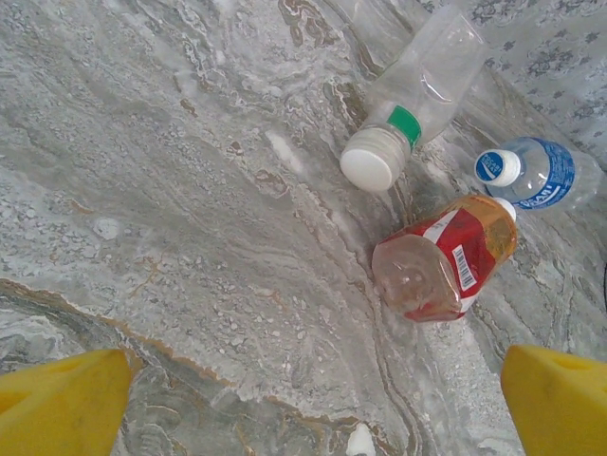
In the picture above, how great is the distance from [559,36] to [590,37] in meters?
0.03

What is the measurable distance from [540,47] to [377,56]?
0.883ft

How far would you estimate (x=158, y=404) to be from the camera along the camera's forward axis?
162 millimetres

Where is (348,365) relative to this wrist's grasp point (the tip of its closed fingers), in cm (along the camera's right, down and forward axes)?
(2.3, 4.6, 12.9)

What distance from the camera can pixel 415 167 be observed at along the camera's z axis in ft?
1.01

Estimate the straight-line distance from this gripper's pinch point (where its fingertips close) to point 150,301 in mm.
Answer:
108

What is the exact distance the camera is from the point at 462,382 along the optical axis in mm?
271

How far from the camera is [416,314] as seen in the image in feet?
0.77

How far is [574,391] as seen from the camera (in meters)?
0.07

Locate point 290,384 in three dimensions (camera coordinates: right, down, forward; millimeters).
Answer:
(-9, 83, 198)

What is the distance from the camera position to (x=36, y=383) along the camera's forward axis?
0.07 m

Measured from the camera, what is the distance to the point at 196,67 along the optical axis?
219mm

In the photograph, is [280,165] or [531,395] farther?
[280,165]

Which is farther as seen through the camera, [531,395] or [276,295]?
[276,295]

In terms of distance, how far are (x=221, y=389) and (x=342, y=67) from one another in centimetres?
24.3

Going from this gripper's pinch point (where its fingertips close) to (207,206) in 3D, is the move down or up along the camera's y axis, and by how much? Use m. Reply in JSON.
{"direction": "up", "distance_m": 0.047}

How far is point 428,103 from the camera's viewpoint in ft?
0.84

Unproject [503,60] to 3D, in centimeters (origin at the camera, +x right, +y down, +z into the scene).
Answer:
(25.1, -21.6, 47.4)

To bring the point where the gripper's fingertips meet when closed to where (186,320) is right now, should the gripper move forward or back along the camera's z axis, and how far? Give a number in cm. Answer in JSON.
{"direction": "forward", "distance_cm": 8.5}

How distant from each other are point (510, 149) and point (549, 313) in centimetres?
17.0

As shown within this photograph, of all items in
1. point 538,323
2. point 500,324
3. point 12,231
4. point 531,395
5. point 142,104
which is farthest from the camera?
point 538,323

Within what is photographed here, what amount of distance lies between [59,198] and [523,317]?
36.6 centimetres

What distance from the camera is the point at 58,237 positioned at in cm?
15.8

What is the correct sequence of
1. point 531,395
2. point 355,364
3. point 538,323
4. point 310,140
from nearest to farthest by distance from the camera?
point 531,395 → point 355,364 → point 310,140 → point 538,323

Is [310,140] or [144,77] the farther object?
[310,140]

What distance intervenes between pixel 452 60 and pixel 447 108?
1.61 inches

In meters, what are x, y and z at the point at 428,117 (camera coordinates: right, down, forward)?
(0.083, -0.077, 0.256)
